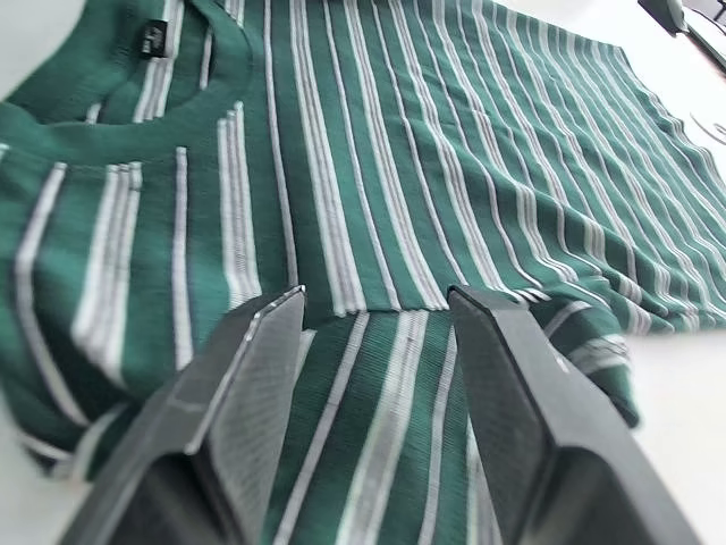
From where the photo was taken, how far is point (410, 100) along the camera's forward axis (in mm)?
218

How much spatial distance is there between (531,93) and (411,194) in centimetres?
18.6

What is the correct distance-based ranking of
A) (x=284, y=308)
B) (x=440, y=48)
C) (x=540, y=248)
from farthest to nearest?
1. (x=440, y=48)
2. (x=540, y=248)
3. (x=284, y=308)

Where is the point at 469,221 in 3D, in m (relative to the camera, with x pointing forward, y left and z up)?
(0.183, -0.054, 0.035)

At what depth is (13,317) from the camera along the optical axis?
101 mm

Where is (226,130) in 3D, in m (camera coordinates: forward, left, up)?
(0.160, 0.065, 0.073)

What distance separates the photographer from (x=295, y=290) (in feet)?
0.296

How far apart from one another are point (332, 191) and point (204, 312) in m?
0.079

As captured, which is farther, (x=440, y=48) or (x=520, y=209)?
(x=440, y=48)

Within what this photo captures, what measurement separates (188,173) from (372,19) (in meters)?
0.195

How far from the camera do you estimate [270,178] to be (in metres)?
0.154

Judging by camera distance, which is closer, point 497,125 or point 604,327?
point 604,327

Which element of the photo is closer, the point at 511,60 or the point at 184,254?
the point at 184,254

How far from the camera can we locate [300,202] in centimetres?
15.1

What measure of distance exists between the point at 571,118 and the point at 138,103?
11.90 inches

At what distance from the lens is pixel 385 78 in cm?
22.0

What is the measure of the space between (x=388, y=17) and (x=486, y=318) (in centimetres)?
27.7

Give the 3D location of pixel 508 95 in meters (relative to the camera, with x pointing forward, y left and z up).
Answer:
(0.267, -0.109, 0.149)

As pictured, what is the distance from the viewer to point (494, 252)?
178mm

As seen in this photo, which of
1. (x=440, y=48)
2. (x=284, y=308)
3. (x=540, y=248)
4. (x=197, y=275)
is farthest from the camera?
(x=440, y=48)

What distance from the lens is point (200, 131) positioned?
155 mm

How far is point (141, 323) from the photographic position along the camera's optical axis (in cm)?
11.0

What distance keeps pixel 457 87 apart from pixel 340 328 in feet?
0.691
